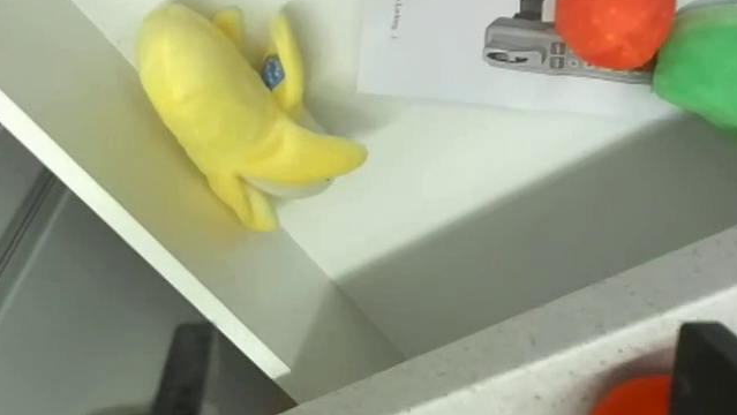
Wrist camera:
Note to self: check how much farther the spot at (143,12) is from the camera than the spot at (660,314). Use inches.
5.4 inches
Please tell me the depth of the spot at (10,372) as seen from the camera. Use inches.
17.9 inches
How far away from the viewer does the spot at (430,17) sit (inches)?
17.0 inches
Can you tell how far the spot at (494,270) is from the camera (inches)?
18.9 inches
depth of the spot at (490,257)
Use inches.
19.0 inches
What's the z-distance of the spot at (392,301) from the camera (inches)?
20.4 inches
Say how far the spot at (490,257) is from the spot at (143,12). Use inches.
9.2 inches
